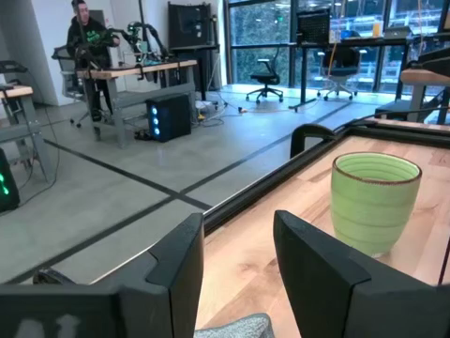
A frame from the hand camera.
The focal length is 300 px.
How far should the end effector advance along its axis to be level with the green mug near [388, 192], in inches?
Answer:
~7.0 inches
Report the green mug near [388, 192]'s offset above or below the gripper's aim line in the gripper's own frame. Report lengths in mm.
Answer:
down: 65 millimetres
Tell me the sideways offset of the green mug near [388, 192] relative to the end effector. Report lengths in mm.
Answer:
right: 167 millimetres
